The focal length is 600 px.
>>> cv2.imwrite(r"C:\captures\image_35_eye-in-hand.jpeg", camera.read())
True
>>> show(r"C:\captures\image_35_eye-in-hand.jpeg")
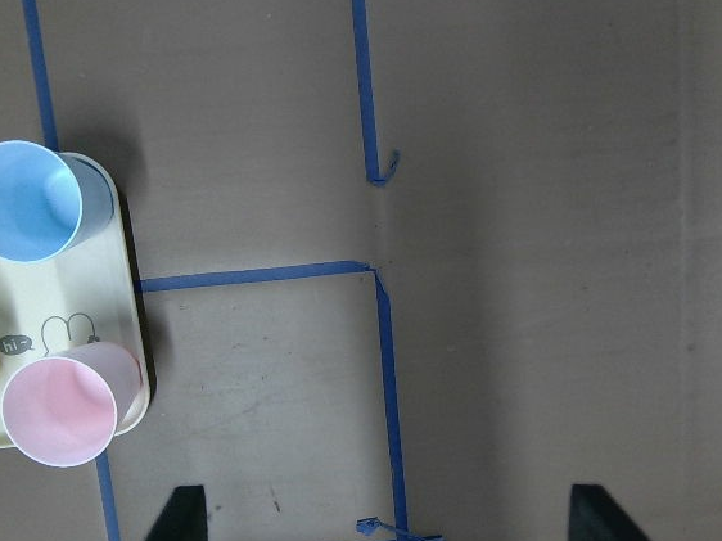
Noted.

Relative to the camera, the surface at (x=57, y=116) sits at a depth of 0.44m.
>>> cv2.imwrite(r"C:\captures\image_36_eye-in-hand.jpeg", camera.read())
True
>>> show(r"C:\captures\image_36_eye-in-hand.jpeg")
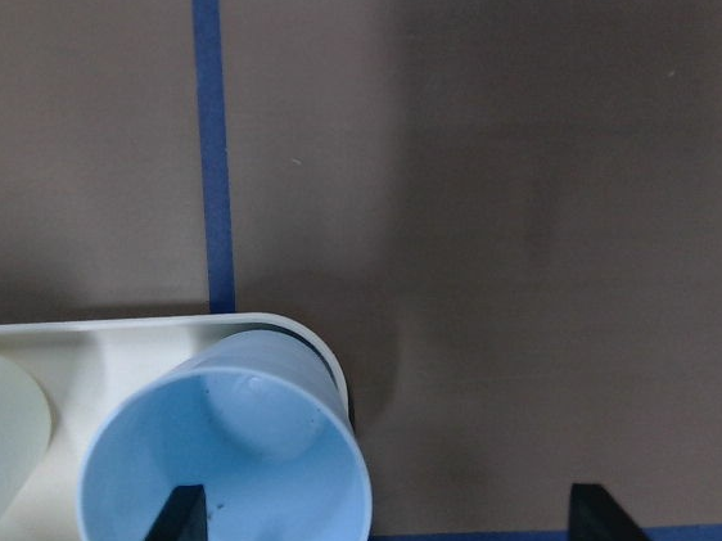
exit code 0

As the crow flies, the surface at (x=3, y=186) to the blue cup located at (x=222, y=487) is 0.14m.
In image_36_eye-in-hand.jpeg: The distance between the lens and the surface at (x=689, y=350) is 0.24m.
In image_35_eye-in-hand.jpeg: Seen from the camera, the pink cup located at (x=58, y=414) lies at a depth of 0.43m.
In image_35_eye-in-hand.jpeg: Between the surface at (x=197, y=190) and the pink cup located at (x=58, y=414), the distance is 0.19m.
